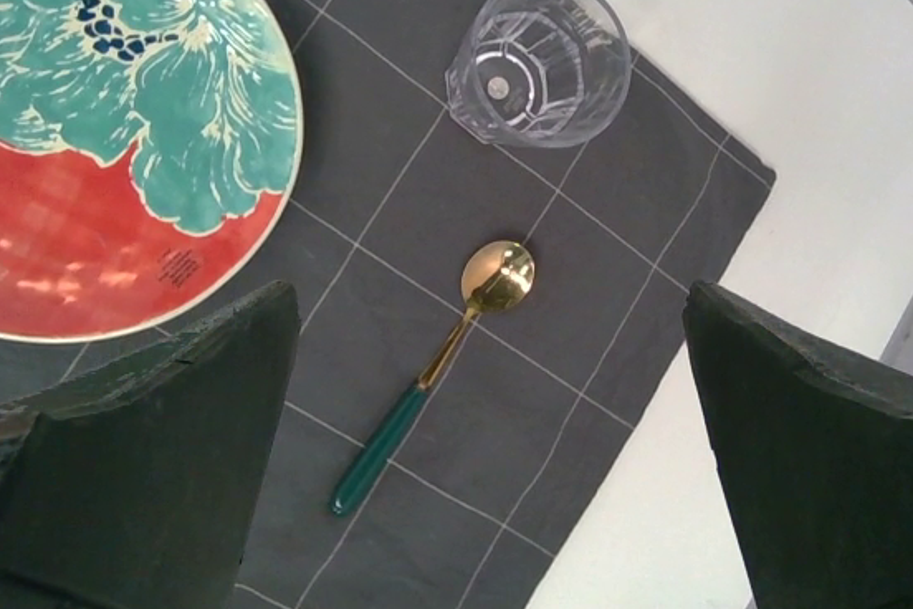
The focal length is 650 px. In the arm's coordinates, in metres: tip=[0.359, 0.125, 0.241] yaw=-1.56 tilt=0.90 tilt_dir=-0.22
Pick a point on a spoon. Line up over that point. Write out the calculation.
Spoon: pixel (498, 273)
Where the gripper would land: (376, 238)
Offset right in the image ≈ 0.067 m
Offset up in the image ≈ -0.020 m
Image right, in the arm's axes = (cos(yaw), sin(yaw)) = (cos(-1.56), sin(-1.56)) = (0.011, -1.000)
Image up, in the arm's axes = (-sin(yaw), cos(yaw)) = (1.000, 0.011)
Move = offset right × image right + offset up × image up = 0.067 × (0.011, -1.000) + (-0.020) × (1.000, 0.011) = (-0.019, -0.067) m
Goal = tip + move = (0.359, 0.125) + (-0.019, -0.067) = (0.340, 0.058) m
Length of the move = √((-0.019)² + (-0.067)²) = 0.070 m
Lined up before the move (within 0.02 m)? 0.070 ≥ 0.02, so no
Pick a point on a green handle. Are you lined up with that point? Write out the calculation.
Green handle: pixel (369, 464)
Where the gripper would land: (376, 238)
Offset right in the image ≈ -0.004 m
Offset up in the image ≈ -0.129 m
Image right, in the arm's axes = (cos(yaw), sin(yaw)) = (cos(-1.56), sin(-1.56)) = (0.011, -1.000)
Image up, in the arm's axes = (-sin(yaw), cos(yaw)) = (1.000, 0.011)
Move = offset right × image right + offset up × image up = -0.004 × (0.011, -1.000) + (-0.129) × (1.000, 0.011) = (-0.129, 0.003) m
Goal = tip + move = (0.359, 0.125) + (-0.129, 0.003) = (0.230, 0.128) m
Length of the move = √((-0.129)² + 0.003²) = 0.129 m
Lined up (within 0.02 m)? 0.129 ≥ 0.02, so no
